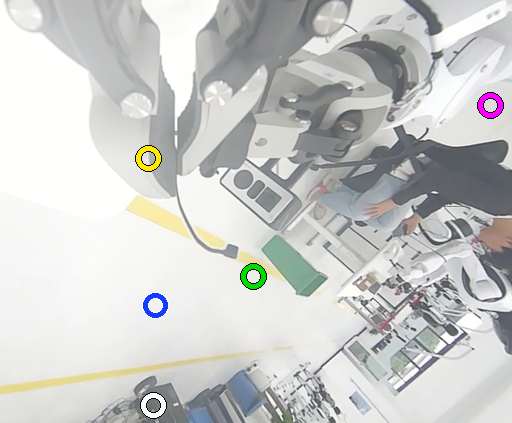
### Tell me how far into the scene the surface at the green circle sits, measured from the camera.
It's about 10.0 ft away.

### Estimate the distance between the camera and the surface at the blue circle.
It's 7.3 ft away.

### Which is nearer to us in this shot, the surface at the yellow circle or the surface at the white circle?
Looks like the surface at the yellow circle.

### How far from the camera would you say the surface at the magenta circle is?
Depth: 11.9 ft.

